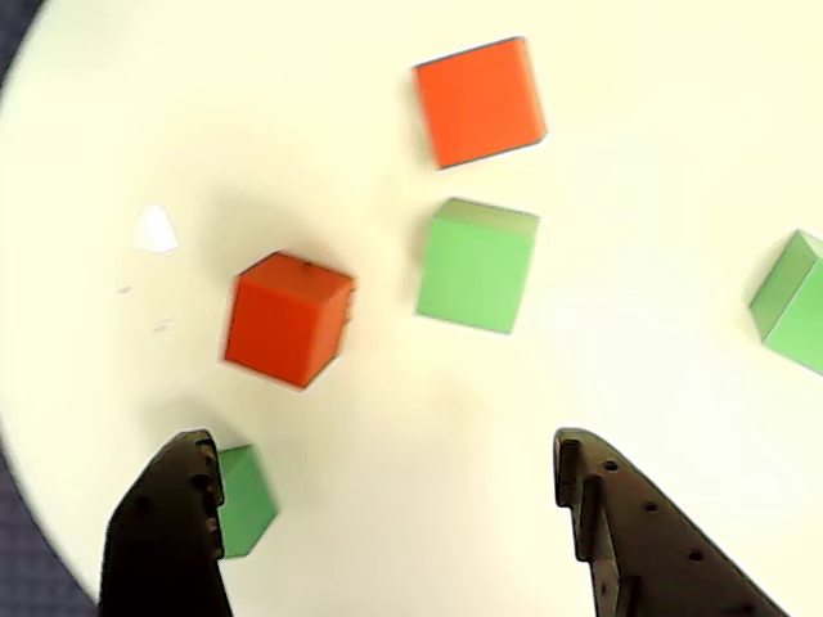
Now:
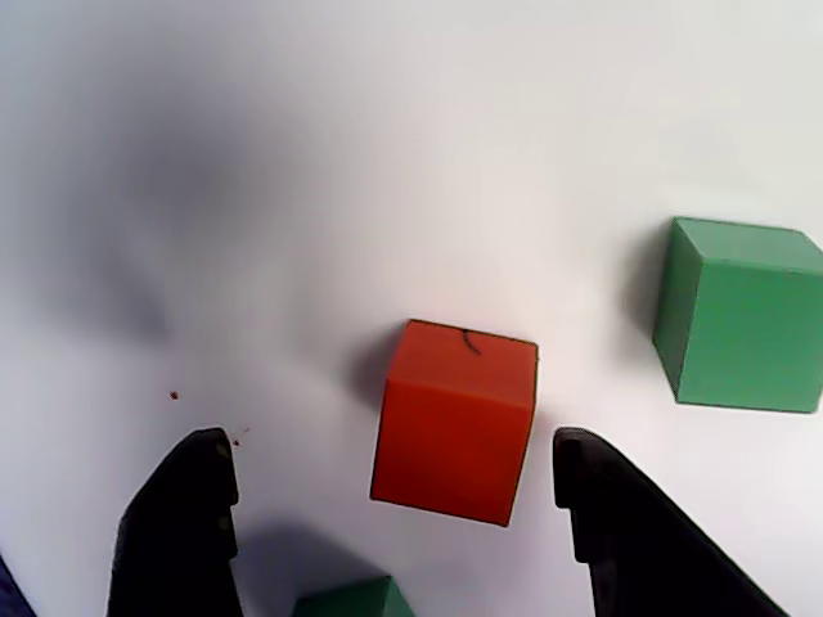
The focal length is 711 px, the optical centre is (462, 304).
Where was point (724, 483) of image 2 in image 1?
[520, 411]
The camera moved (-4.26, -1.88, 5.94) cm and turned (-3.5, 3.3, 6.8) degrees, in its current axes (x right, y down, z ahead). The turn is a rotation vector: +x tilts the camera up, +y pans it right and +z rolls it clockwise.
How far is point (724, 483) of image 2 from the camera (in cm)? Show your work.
In image 1: (520, 411)
Lens distortion: too large to triangulate
Depth ≈ 12.2 cm
